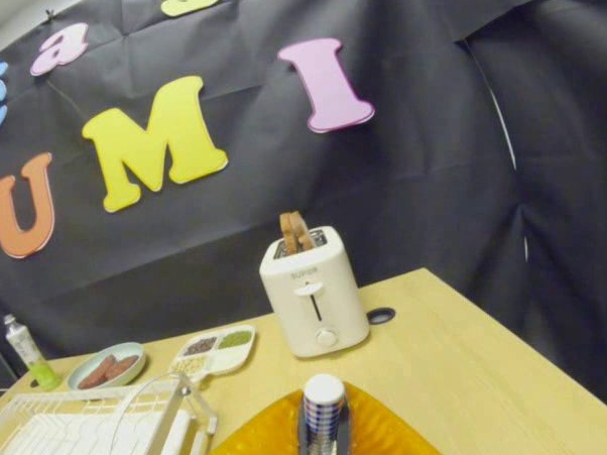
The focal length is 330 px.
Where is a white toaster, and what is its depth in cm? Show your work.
Pixel: (308, 278)
Opposite edges: (272, 307), (354, 279)
Size in pixels = √((354 - 272)² + (307 - 279)²) = 87 px
True size ≈ 11.9 cm
Depth = focal length · true size / size in pixels = 330 · 11.9 / 87 = 45.1 cm
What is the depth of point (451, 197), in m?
0.77
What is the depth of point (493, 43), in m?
0.54
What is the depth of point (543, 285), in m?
0.78
